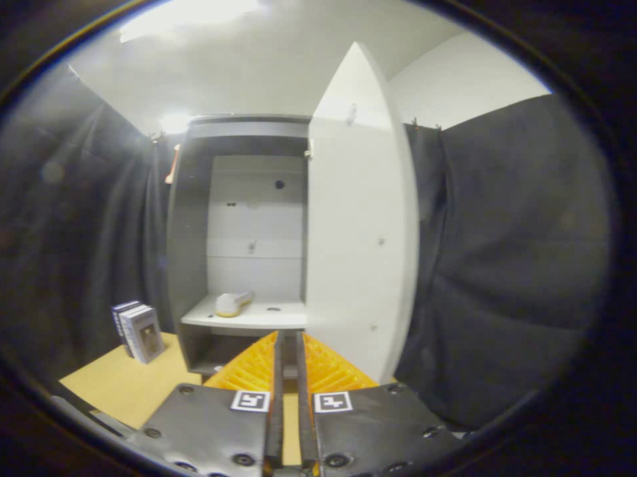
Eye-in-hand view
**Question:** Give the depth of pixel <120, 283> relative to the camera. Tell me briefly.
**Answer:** 71 centimetres from the camera.

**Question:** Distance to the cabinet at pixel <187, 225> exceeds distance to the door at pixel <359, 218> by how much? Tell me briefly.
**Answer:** The cabinet at pixel <187, 225> is 25 centimetres farther back.

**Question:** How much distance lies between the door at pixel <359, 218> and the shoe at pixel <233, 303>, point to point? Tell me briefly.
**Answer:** Just about 42 centimetres.

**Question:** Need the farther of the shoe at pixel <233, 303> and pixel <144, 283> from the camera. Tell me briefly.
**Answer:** Probably pixel <144, 283>.

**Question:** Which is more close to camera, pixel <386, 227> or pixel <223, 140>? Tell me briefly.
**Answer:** That's pixel <386, 227>.

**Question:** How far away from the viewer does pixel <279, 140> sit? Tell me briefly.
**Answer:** I'd say 56 centimetres.

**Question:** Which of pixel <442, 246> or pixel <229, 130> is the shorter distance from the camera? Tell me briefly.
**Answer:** Going with pixel <229, 130>.

